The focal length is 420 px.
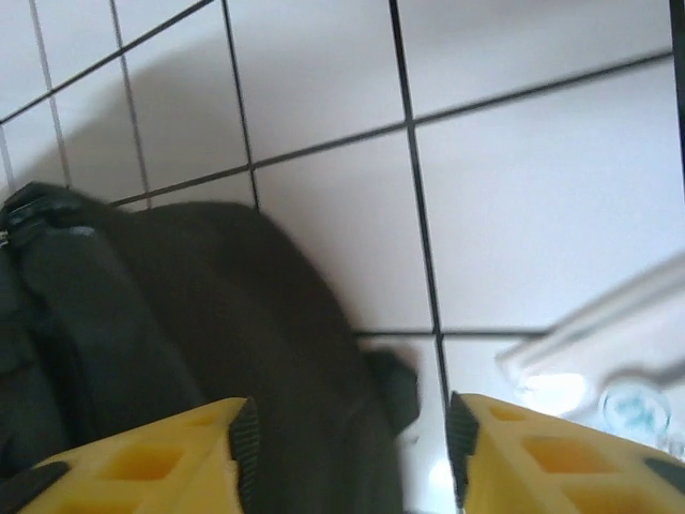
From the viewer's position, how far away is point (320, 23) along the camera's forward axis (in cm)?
21.1

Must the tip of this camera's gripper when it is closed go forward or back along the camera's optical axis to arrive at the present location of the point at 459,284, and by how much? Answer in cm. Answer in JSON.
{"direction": "forward", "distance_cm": 10.2}

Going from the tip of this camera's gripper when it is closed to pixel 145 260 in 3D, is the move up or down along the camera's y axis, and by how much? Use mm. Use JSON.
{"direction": "up", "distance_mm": 35}

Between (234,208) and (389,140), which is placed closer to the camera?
(389,140)

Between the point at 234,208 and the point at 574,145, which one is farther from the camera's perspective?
the point at 234,208

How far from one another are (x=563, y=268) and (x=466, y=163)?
0.196 ft

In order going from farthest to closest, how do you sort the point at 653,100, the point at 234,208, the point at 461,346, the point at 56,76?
the point at 56,76 > the point at 234,208 > the point at 461,346 > the point at 653,100

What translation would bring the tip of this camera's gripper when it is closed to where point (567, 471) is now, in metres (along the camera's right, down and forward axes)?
(0.034, 0.000, -0.025)

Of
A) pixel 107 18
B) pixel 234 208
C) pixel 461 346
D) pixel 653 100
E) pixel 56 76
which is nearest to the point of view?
pixel 653 100

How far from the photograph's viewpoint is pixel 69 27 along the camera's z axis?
0.317 m

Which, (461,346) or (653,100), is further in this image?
(461,346)

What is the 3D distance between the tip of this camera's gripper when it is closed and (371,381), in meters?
0.120

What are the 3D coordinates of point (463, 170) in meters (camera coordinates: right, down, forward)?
(0.054, -0.040, 0.186)

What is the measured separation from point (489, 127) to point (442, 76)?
0.103ft

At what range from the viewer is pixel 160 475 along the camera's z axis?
67 mm

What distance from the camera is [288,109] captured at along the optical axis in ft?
0.748

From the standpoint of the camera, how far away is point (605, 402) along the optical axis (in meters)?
0.170

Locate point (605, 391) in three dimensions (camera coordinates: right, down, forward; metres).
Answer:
(0.106, 0.052, 0.169)

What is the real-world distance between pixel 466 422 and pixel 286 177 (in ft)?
0.598

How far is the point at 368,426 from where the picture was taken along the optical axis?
0.198 m

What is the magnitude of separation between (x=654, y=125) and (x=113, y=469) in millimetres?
189

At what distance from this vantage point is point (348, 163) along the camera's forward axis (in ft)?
0.704

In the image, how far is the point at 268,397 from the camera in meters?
0.167

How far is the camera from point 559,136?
16.6 cm

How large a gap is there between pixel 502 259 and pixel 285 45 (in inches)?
6.17

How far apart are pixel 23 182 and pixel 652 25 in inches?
18.47

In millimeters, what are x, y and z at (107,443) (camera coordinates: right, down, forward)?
(-39, 31, 70)
